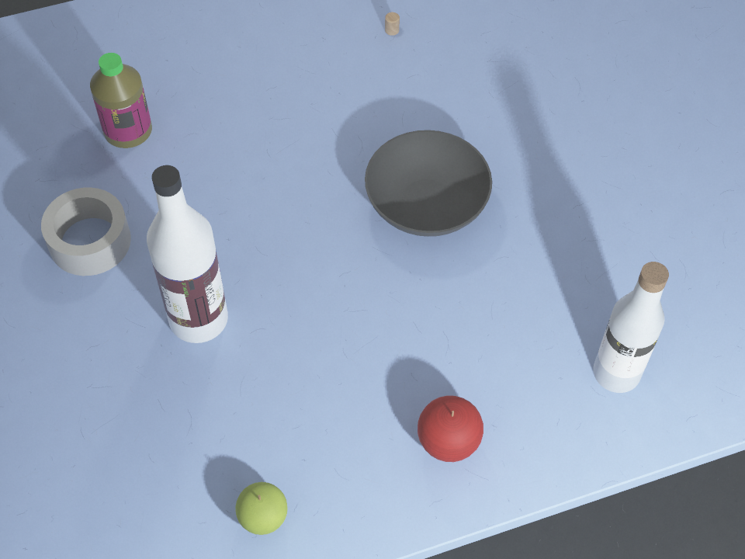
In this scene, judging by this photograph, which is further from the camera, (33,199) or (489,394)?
(33,199)

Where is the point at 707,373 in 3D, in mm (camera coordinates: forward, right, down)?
(1508, 419, 118)

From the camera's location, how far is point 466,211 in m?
1.622

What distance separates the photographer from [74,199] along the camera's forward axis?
62.44 inches

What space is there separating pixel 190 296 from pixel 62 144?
0.403 metres

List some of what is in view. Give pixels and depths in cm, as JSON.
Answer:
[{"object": "cylinder", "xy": [392, 23], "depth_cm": 178.3}, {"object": "bottle", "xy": [185, 262], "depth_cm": 137.0}]

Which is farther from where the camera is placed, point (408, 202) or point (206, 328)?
point (408, 202)

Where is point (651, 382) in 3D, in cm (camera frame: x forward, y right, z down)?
(150.2, 34.8, 12.8)

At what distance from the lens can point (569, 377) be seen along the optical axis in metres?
1.504

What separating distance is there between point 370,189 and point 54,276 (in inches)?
16.98

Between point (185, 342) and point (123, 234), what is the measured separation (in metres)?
0.169

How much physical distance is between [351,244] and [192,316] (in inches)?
9.95

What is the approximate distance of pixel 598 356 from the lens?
1474mm

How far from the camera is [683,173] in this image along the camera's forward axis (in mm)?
1673

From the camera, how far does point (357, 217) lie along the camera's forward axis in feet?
5.352

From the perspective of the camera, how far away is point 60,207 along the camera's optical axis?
5.176ft

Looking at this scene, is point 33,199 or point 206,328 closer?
point 206,328

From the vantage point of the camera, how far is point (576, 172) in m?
1.673
